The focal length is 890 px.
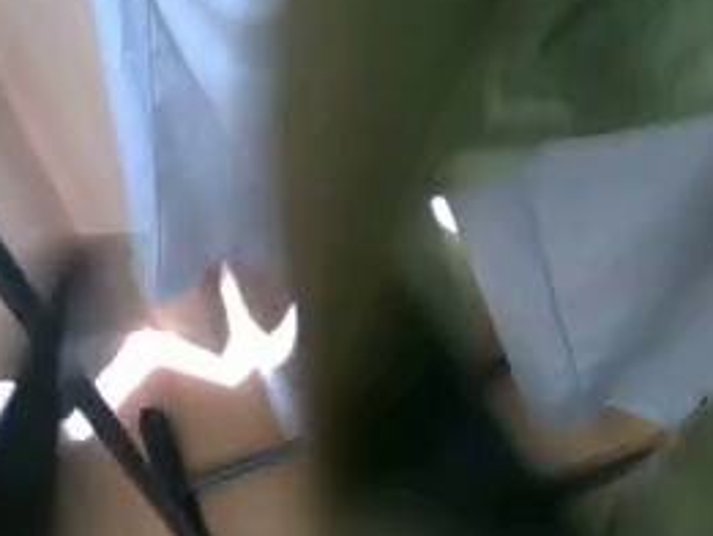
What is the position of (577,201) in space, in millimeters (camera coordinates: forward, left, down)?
(719, -159, -50)

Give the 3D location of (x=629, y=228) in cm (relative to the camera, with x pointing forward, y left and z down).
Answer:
(71.7, -19.4, -2.9)

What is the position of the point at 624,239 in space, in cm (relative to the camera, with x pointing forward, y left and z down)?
(72.9, -19.4, -2.1)

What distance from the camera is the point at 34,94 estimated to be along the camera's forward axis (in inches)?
30.81

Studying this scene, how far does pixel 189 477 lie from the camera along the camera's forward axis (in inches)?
42.73

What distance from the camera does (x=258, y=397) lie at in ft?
3.742

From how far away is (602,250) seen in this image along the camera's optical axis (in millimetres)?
752

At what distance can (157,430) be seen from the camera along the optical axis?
1.104 m

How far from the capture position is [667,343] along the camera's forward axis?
0.794m

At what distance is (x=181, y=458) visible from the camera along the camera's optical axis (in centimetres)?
109.8

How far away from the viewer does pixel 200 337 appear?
45.75 inches

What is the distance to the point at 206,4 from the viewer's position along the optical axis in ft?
1.901
